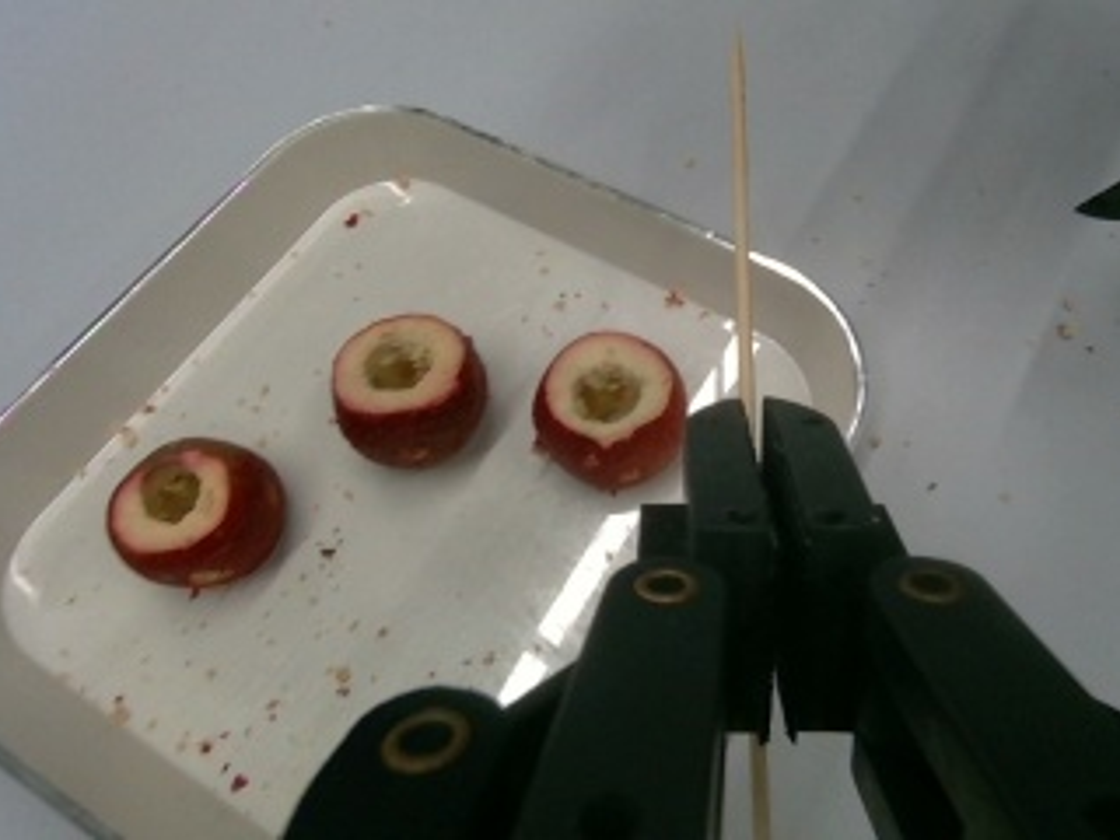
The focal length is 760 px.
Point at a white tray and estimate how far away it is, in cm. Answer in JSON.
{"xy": [166, 705], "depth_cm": 14.2}
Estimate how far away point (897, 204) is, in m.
0.194
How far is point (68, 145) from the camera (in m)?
0.205
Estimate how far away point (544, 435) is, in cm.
14.8
